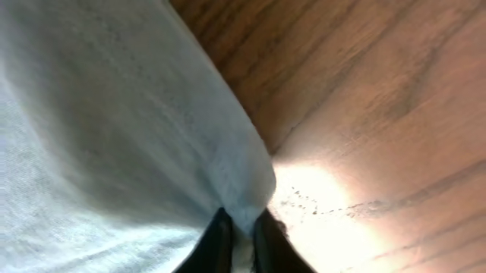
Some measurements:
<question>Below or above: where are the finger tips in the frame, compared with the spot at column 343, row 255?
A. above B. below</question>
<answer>A.</answer>
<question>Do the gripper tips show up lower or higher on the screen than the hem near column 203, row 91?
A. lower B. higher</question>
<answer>A.</answer>
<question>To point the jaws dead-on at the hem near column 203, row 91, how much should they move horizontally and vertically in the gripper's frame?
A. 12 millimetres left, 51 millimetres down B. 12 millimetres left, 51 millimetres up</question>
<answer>B.</answer>
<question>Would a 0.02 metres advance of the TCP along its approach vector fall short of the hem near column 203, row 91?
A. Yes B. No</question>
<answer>B.</answer>
